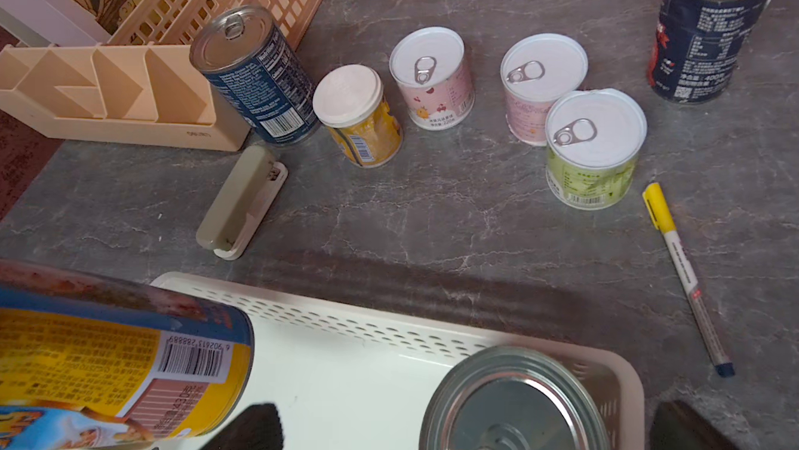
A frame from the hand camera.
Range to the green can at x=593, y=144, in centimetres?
31 centimetres.
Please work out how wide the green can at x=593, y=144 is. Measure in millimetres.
68 millimetres.
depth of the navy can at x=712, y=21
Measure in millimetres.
306 millimetres.
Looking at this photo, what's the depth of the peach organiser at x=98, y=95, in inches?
19 inches.
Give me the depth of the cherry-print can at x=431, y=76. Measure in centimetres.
38 centimetres.
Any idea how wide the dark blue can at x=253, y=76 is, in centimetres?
8 centimetres.
